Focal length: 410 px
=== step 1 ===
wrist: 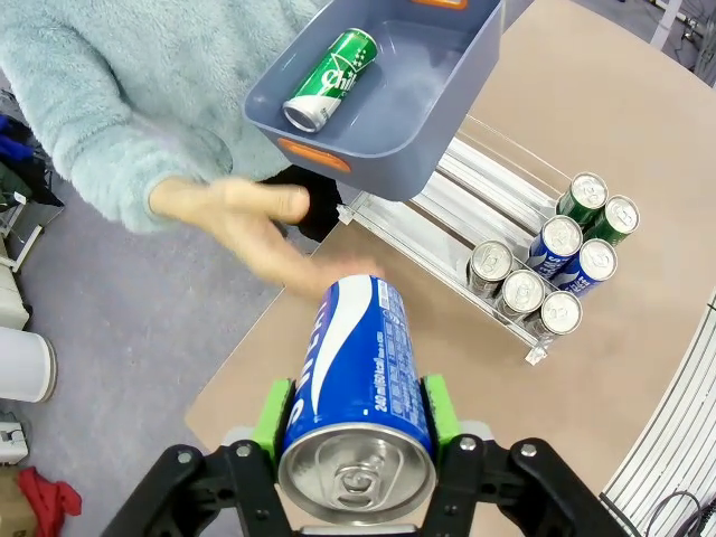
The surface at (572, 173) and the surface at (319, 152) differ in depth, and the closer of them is the surface at (319, 152).
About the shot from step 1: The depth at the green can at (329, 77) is 42.2 cm.
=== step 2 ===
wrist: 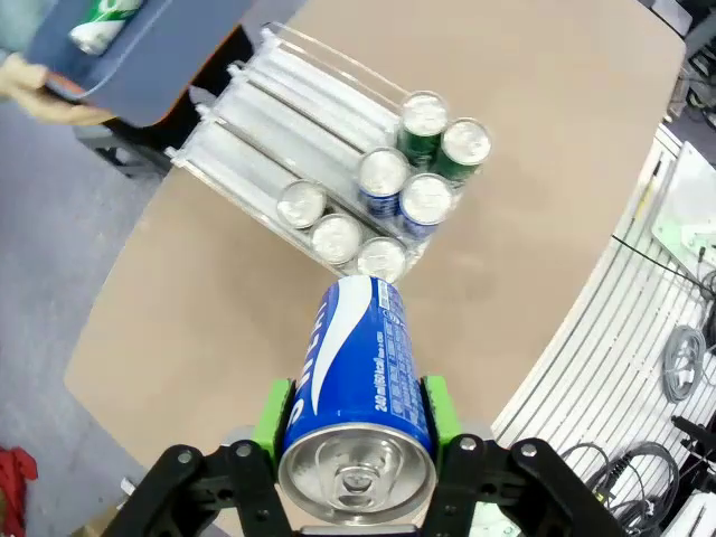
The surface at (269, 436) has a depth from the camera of 11.1 cm.
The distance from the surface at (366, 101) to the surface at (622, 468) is 79.3 cm.
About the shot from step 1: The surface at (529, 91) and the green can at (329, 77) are 43.4 cm apart.
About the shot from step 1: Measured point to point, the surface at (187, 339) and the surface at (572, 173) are 156.4 cm apart.
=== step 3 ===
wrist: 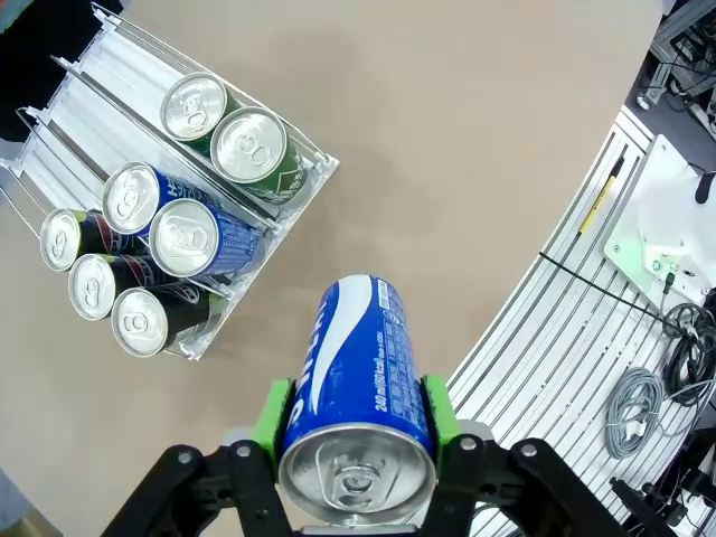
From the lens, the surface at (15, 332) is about 39.4 cm away.
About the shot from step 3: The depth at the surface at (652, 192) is 49.6 cm.
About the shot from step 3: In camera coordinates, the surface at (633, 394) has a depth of 52.3 cm.
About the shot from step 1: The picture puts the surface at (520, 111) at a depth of 64.4 cm.
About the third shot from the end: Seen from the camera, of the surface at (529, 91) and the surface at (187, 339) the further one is the surface at (187, 339).
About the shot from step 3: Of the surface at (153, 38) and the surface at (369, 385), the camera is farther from the surface at (153, 38).
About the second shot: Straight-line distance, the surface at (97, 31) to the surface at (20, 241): 184.7 cm.
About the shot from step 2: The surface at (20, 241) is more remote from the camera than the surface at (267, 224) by 99.5 cm.
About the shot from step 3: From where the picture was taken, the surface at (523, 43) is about 38.4 cm away.
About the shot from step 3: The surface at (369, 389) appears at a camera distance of 12.1 cm.
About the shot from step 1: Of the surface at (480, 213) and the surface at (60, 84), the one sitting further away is the surface at (480, 213).
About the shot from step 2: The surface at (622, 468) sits 59.0 cm from the camera.
